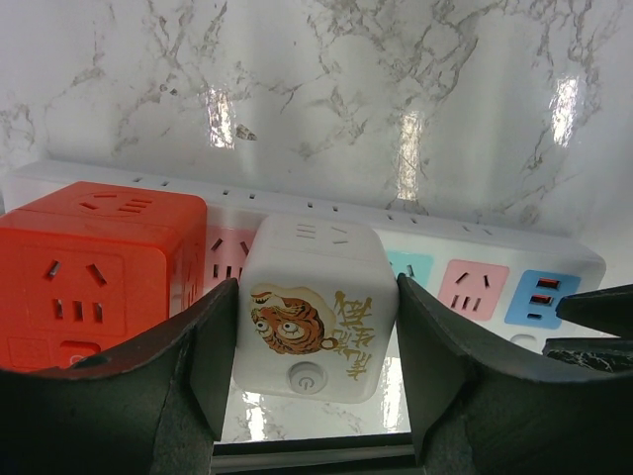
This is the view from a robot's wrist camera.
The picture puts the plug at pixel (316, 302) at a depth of 13.1 centimetres.
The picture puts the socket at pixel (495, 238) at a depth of 20.3 centimetres.
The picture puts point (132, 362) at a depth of 7.2 centimetres.
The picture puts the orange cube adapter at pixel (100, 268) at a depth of 12.3 centimetres.
